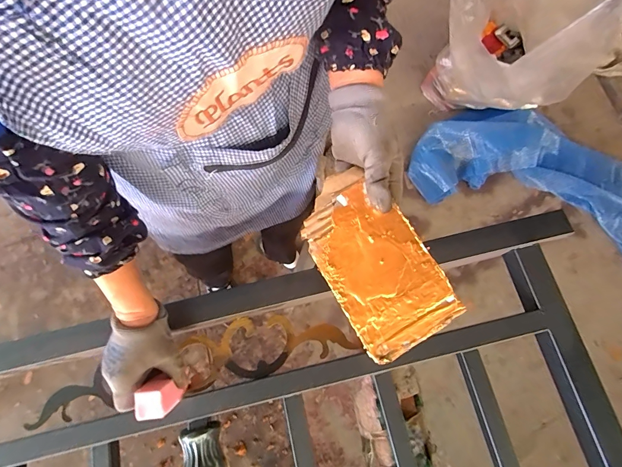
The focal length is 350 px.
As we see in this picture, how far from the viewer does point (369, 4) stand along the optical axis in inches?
13.16

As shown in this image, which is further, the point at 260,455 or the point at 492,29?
the point at 492,29

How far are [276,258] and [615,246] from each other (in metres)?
1.315

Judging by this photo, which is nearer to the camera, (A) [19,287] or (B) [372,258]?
(B) [372,258]

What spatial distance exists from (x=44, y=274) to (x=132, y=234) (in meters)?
1.268

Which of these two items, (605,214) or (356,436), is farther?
(605,214)

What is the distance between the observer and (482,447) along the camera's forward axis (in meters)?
1.148

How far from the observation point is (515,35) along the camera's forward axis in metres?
1.436

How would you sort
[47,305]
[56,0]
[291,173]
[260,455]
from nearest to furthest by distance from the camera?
[56,0] → [291,173] → [260,455] → [47,305]

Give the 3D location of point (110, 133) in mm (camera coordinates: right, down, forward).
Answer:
(-141, -70, 244)

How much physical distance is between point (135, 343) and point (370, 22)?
428 millimetres

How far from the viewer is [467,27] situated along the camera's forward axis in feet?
3.366

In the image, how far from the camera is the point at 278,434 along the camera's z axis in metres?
1.146

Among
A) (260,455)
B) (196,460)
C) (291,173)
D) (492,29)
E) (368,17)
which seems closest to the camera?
(368,17)

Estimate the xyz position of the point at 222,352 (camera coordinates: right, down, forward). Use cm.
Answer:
(-13.0, 17.5, 51.0)

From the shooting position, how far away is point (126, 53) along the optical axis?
19.8 centimetres

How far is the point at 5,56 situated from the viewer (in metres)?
0.177

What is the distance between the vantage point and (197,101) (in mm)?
251

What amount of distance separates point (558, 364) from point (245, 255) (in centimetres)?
103.6

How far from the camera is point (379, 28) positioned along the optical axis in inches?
13.34

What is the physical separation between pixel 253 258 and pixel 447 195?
0.819 m

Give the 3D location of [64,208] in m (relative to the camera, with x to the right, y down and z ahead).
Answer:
(-0.248, -0.025, 0.350)

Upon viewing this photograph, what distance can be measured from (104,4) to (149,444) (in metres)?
1.355
